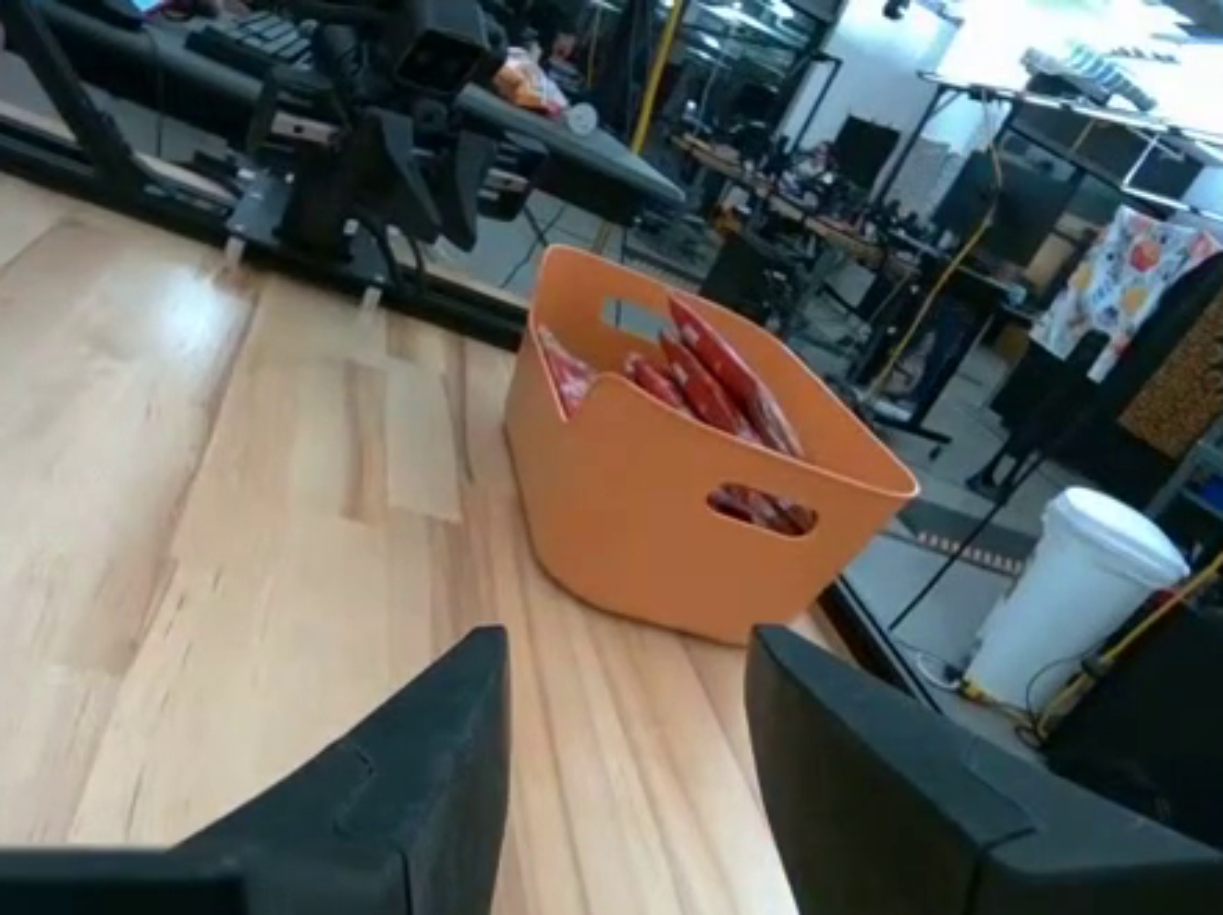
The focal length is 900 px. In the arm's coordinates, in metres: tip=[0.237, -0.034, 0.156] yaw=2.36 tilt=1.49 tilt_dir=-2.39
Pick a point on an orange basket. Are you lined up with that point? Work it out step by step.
Orange basket: at (625, 467)
Spot straight below the gripper: below the image
Offset right in the image ≈ 0.061 m
Offset up in the image ≈ 0.293 m
Image right, in the arm's axes = (cos(yaw), sin(yaw)) = (cos(2.36), sin(2.36)) = (-0.710, 0.704)
Image up, in the arm's axes = (-sin(yaw), cos(yaw)) = (-0.704, -0.710)
Move = offset right × image right + offset up × image up = 0.061 × (-0.710, 0.704) + 0.293 × (-0.704, -0.710) = (-0.250, -0.165) m
Goal = tip + move = (0.237, -0.034) + (-0.250, -0.165) = (-0.013, -0.199) m
Distance to move = √((-0.250)² + (-0.165)²) = 0.300 m
Lined up (within 0.02 m)? 0.300 ≥ 0.02, so no
